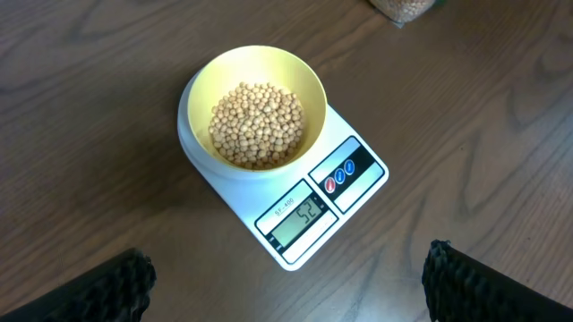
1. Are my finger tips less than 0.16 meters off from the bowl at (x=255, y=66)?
No
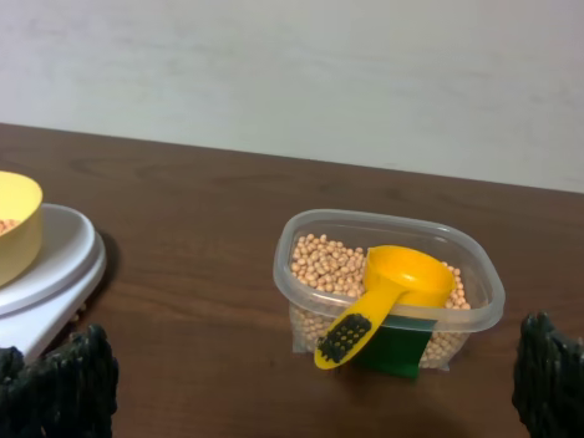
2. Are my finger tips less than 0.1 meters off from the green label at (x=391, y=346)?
No
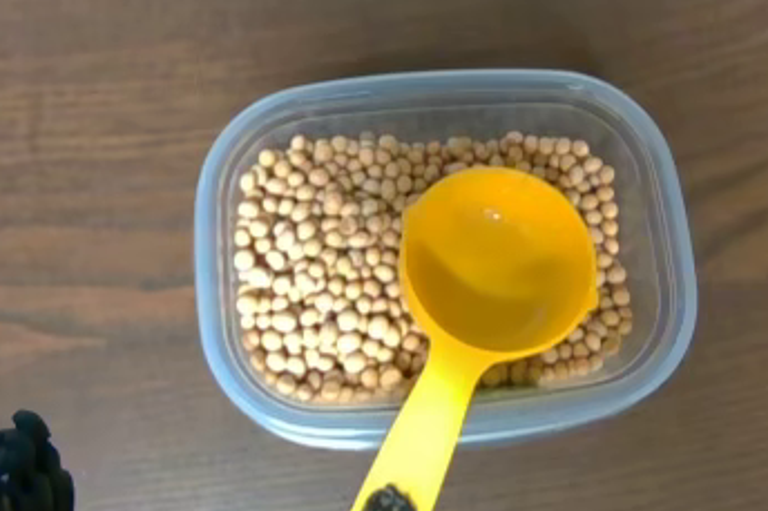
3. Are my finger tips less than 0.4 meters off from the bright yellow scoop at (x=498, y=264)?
Yes
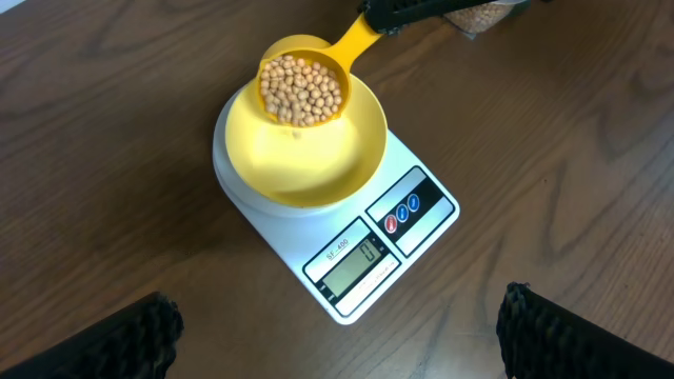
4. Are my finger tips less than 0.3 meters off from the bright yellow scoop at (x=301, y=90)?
Yes
